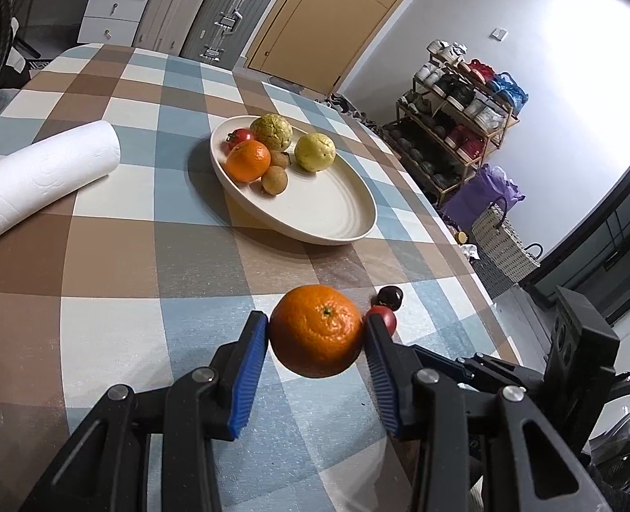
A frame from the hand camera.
Question: is the camera less than 67 cm away from the spot at (x=135, y=50)
Answer: yep

Question: In this photo, does the spot at (x=142, y=316) lie less than 9.5 cm from the point the shot was taken from?
Answer: nope

Question: which is deeper the spot at (x=303, y=216) or the spot at (x=385, y=341)
Answer: the spot at (x=303, y=216)

Question: More than 310 cm between the camera and the spot at (x=514, y=42)?
Answer: nope

Question: Q: distance between the spot at (x=309, y=243) and the spot at (x=385, y=341)? Roughly is fine.
Answer: approx. 22 cm

